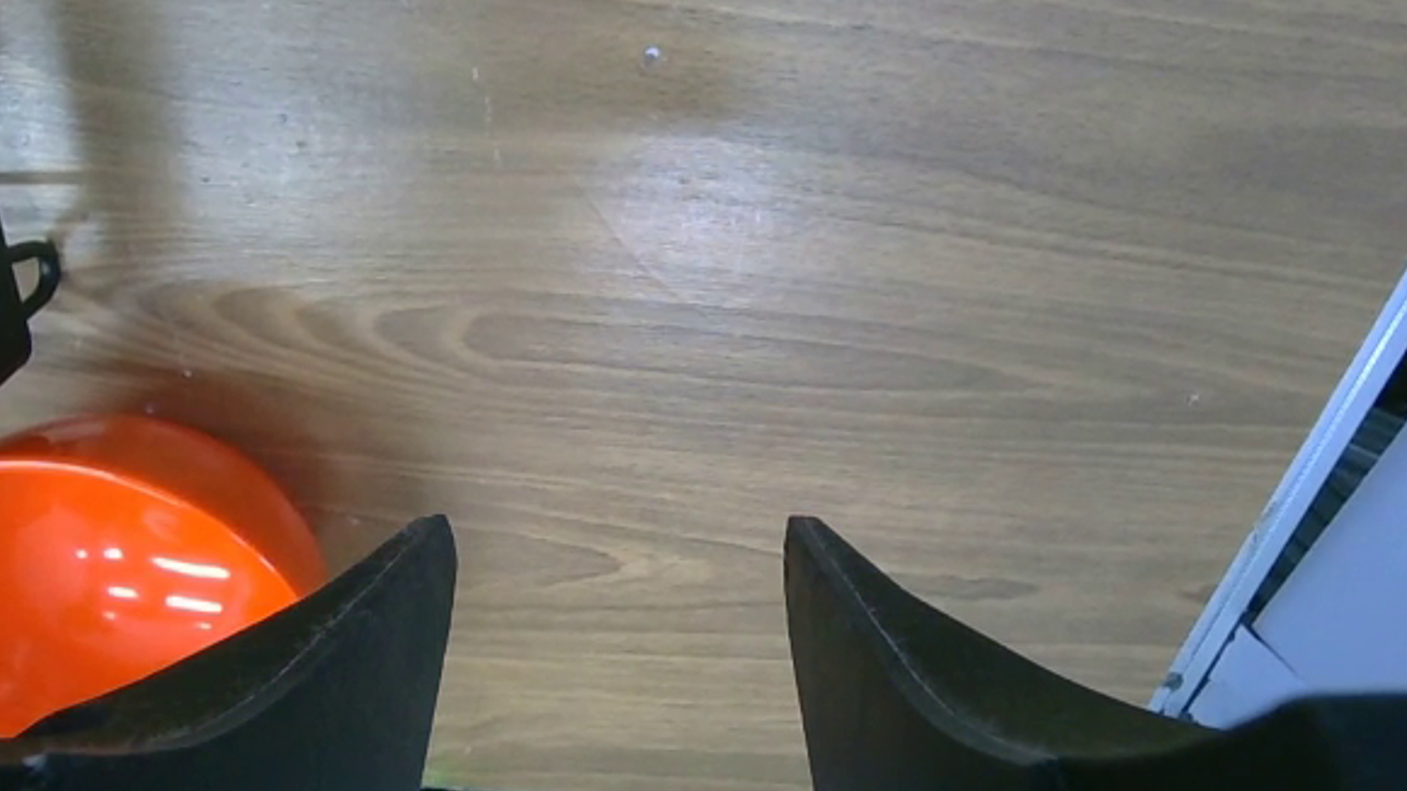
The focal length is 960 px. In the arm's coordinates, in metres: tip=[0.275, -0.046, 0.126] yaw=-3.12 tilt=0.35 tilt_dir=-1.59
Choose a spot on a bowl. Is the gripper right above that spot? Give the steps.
Bowl: at (61, 564)
Spot straight below the gripper: (621, 272)
Offset right in the picture ≈ -0.156 m
Offset up in the picture ≈ -0.073 m
Picture right, in the arm's axes = (cos(yaw), sin(yaw)) = (cos(-3.12), sin(-3.12)) = (-1.000, -0.022)
Picture up, in the arm's axes = (-sin(yaw), cos(yaw)) = (0.022, -1.000)
Move = offset right · picture right + offset up · picture up = -0.156 · (-1.000, -0.022) + (-0.073) · (0.022, -1.000) = (0.154, 0.076) m
Target = tip + move = (0.275, -0.046) + (0.154, 0.076) = (0.429, 0.030) m
Distance to move = √(0.154² + 0.076²) = 0.172 m
Lined up (within 0.02 m)? 0.172 ≥ 0.02, so no
